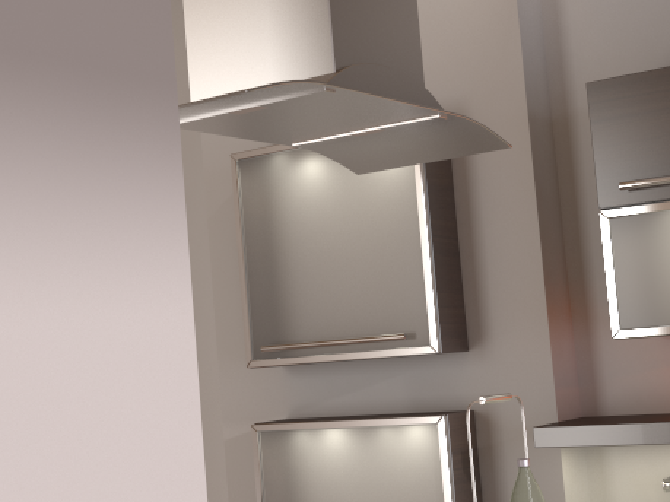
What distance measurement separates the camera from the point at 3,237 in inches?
43.2

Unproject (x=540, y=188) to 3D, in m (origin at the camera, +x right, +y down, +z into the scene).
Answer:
(0.52, -0.16, 3.30)

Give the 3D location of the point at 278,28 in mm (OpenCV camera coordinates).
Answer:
(-79, -306, 1777)

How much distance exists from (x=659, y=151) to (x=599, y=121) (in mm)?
159

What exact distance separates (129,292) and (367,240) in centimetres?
215

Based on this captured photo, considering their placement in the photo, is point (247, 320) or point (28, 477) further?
point (247, 320)

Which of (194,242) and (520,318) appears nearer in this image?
(520,318)

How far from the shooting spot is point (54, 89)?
1.17 m

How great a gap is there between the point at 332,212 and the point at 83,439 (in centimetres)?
229

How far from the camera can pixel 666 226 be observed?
2929mm

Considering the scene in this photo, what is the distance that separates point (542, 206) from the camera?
3299mm

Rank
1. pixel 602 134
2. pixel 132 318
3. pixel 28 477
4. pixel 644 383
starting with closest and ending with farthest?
1. pixel 28 477
2. pixel 132 318
3. pixel 602 134
4. pixel 644 383

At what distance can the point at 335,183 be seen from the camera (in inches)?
134

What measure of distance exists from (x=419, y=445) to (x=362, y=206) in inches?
24.7

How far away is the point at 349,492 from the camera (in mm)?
3362

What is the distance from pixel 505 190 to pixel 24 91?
229 centimetres

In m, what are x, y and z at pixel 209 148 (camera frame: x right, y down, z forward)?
(-0.38, -0.31, 3.85)

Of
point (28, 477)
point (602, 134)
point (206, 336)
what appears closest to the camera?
point (28, 477)

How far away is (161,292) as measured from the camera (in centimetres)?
126

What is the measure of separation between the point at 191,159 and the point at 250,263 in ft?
2.13

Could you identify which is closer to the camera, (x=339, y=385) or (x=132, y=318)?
(x=132, y=318)

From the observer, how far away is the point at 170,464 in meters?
1.24

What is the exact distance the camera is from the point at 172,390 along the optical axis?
1.26 metres
